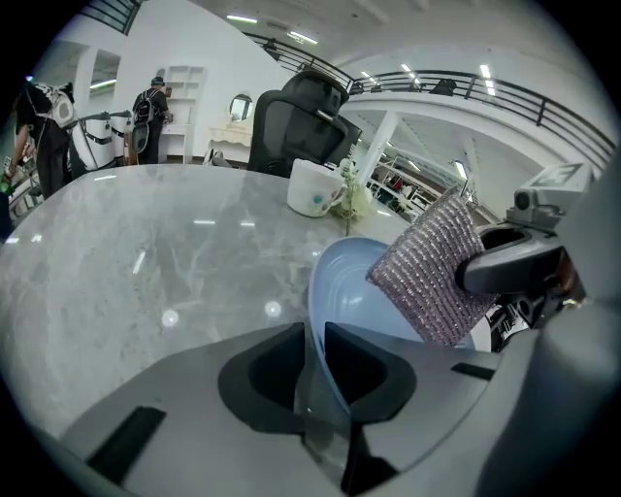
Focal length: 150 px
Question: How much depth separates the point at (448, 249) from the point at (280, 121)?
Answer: 38.6 centimeters, approximately.

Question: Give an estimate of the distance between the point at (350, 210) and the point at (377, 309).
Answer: They're about 21.6 centimeters apart.

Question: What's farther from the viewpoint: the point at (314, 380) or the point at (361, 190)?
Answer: The more distant is the point at (361, 190).

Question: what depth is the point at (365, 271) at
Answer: About 18.4 centimeters from the camera.

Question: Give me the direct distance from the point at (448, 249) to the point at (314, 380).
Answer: 14.9 centimeters or so.

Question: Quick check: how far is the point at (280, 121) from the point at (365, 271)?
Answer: roughly 64.9 centimeters

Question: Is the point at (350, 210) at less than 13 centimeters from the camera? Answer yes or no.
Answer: No.

